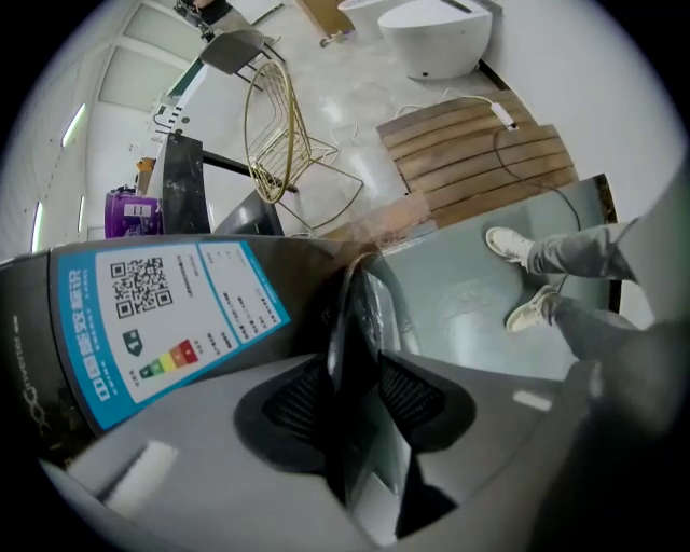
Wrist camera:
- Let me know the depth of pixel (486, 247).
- 51.4 cm.
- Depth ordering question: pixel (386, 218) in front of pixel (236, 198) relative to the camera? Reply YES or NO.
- YES.
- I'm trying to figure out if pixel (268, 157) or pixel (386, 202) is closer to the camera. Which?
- Pixel (386, 202).
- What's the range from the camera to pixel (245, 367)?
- 6.7 cm.
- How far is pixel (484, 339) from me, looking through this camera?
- 56.1 cm.
